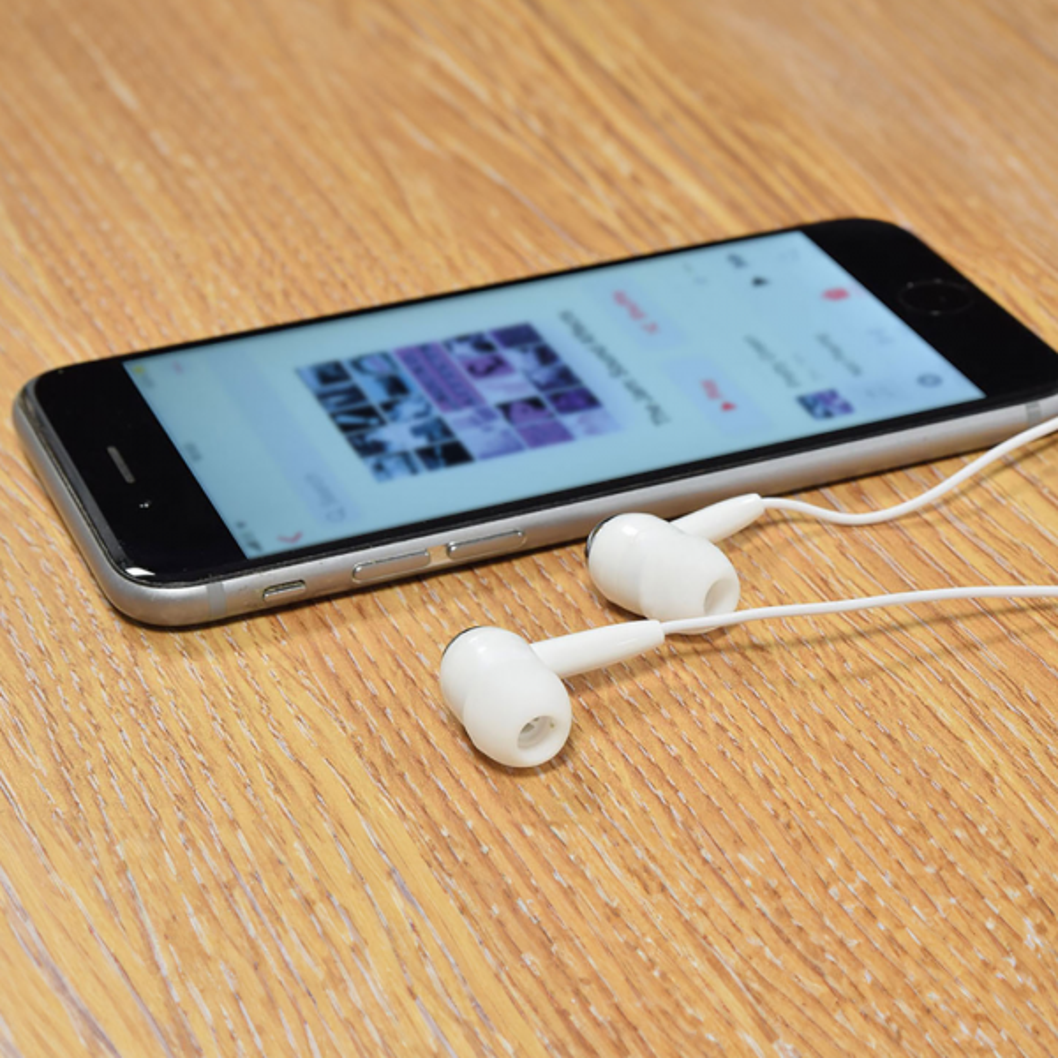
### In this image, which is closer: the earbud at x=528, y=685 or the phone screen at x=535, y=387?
earbud

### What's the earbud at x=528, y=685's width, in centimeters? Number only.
1.5

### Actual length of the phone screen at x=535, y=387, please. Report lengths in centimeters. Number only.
9.7

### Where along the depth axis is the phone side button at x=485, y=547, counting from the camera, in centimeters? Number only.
30.3

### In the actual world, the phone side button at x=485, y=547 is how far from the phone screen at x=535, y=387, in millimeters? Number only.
31

